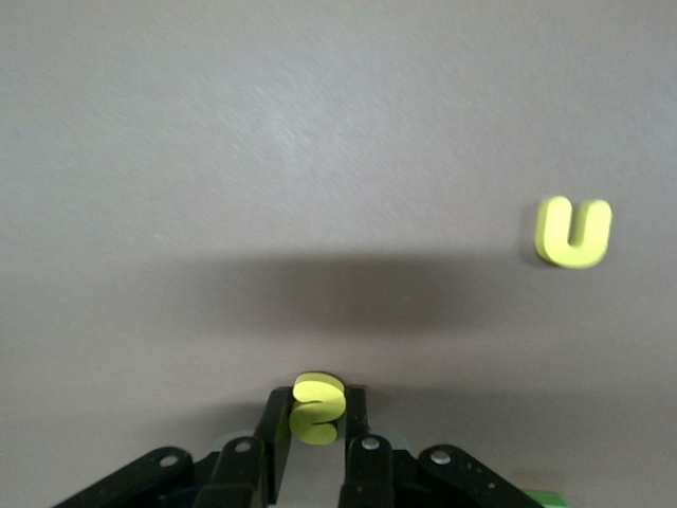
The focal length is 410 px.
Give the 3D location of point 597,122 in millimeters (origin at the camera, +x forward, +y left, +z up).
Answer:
(147, -93, 50)

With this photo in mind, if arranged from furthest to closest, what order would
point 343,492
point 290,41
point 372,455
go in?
point 290,41, point 372,455, point 343,492

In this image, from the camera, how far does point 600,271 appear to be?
0.504ft

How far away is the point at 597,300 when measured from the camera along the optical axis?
0.15 meters

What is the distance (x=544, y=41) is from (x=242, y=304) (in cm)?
14.5

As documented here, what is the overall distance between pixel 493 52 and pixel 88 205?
0.519ft

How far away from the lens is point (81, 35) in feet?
0.48

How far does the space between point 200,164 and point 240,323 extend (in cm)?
6.1

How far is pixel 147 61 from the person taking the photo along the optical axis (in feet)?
0.48

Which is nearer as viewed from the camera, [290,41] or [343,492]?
[343,492]

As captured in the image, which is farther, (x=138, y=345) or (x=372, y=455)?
(x=138, y=345)

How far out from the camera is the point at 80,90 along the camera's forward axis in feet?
0.48

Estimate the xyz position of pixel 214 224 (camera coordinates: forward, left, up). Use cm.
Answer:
(15.2, 4.7, 1.3)

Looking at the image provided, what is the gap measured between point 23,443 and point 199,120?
14.5cm

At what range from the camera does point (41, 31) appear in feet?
0.47

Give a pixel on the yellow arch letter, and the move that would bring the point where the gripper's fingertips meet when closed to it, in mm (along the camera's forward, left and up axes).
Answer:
(572, 253), offset (-18, -93, 64)

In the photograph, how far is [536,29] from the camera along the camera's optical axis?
0.472 feet

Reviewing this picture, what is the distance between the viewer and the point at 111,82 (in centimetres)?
14.7
